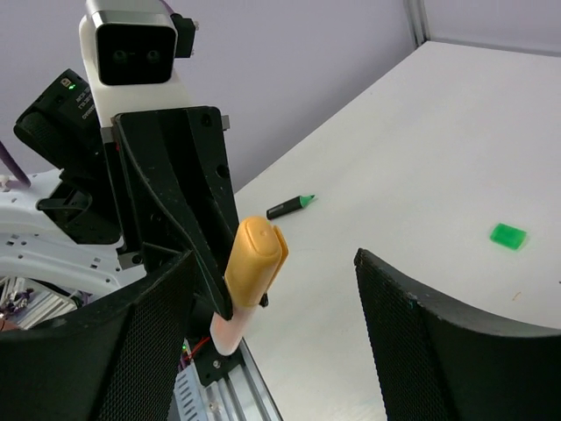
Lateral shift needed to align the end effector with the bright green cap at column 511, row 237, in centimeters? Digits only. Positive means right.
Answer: 28.8
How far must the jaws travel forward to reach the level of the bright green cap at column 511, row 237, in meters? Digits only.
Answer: 0.163
